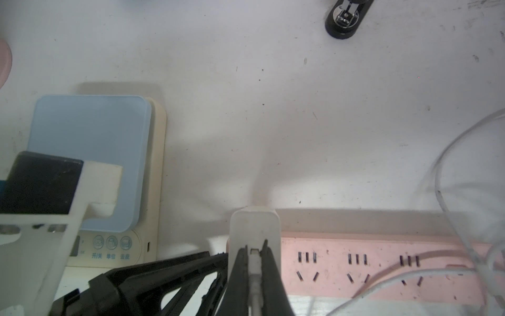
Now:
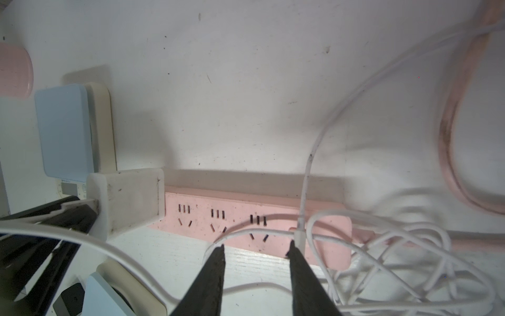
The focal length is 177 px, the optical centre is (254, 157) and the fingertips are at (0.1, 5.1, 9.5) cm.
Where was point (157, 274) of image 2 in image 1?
out of view
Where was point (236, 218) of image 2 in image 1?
[383, 262]
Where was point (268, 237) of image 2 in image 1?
[423, 280]
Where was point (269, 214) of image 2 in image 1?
[422, 252]
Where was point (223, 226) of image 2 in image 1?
[366, 274]
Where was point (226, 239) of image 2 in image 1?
[379, 289]
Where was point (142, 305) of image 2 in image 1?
out of view
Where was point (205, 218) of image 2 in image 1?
[339, 267]
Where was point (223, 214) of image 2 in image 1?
[365, 258]
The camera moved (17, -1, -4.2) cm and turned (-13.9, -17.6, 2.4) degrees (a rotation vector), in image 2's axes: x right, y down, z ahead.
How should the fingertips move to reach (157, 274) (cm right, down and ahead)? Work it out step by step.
In image 1: out of view, so can't triangulate
Depth ≈ 25.7 cm
Right of the camera ≈ -14.0 cm
Down from the camera ≈ 15.9 cm
Offset = (right, down, depth) − fingertips = (-14.0, 15.9, 25.7) − (0.1, 5.1, 9.5) = (-14.1, 10.8, 16.2) cm
Would the fingertips close on that exact spot? no
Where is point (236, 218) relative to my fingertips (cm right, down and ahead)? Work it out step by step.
In image 1: (383, 262)
Lens distortion: small
Corrected for the turn = (383, 262) rotated by (13.9, 17.6, -2.4) degrees = (472, 227)
Parallax in x = 472 − 236 = 236 px
Pixels from centre = 472 − 254 = 218 px
Depth = (focal length × move right − pixels from centre × move ahead) ÷ parallax = (177 × 17 − 218 × (-4.2)) ÷ 236 = (3009 − (-915.6)) ÷ 236 = 3924.6 ÷ 236 = 16.6 cm
Right of the camera ≈ -1.6 cm
Down from the camera ≈ 5.4 cm
Offset = (right, down, depth) − fingertips = (-1.6, 5.4, 16.6) − (0.1, 5.1, 9.5) = (-1.7, 0.3, 7.1) cm
Would the fingertips close on that exact spot? no
